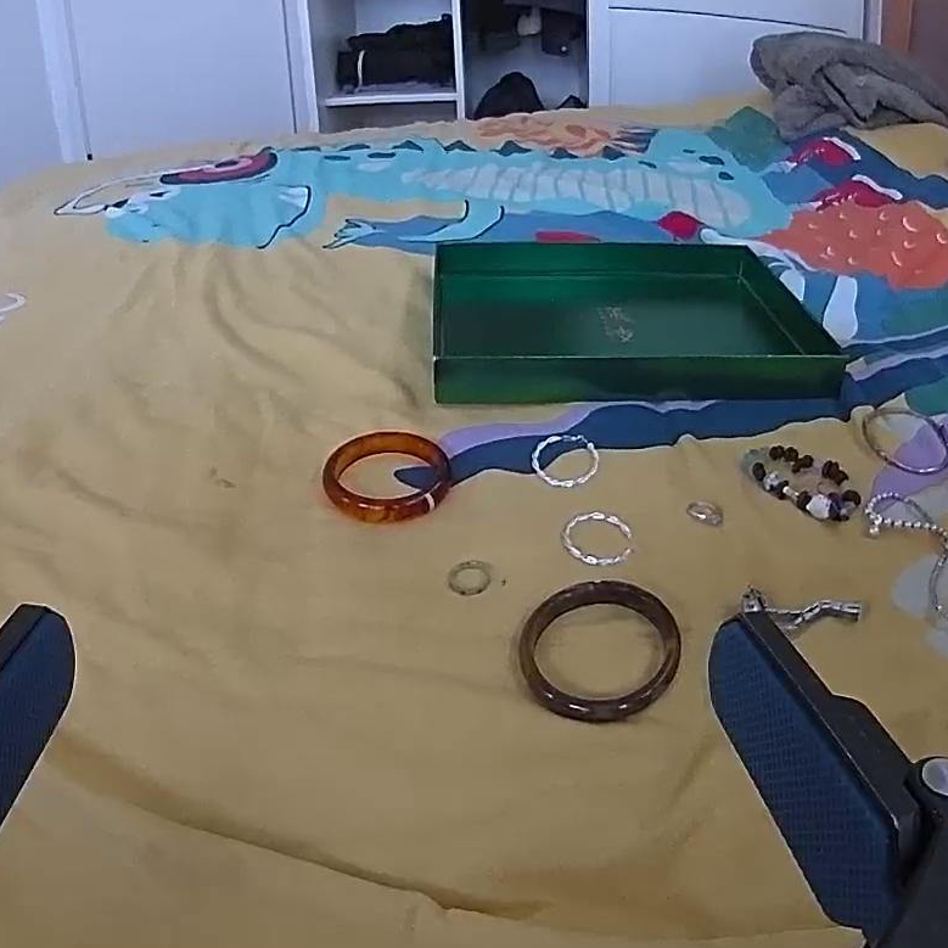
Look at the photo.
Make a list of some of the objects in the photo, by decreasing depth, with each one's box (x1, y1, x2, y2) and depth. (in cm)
1. green tray: [432, 242, 849, 404]; 59.8 cm
2. dark brown bangle: [322, 431, 453, 525]; 41.8 cm
3. small ring: [447, 560, 495, 596]; 37.3 cm
4. dark brown bangle: [517, 580, 681, 723]; 33.9 cm

